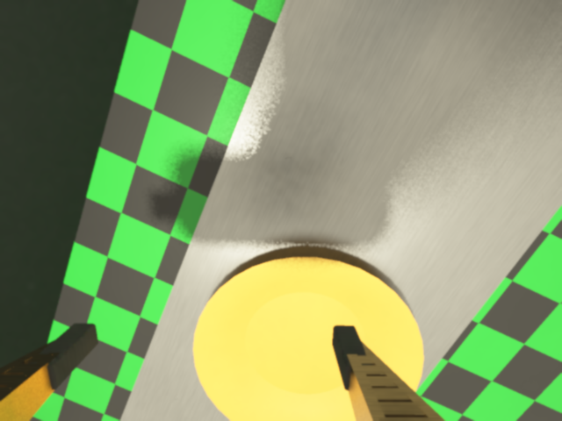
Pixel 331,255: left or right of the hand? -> Right
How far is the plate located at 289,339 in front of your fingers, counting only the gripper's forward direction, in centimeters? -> ~13.9 cm
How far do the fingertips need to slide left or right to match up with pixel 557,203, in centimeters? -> Right: 25.6 cm
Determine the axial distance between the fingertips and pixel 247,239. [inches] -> ~5.7 in
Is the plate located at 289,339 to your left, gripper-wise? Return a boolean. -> False
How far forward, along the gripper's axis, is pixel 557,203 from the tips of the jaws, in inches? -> ~4.8 in
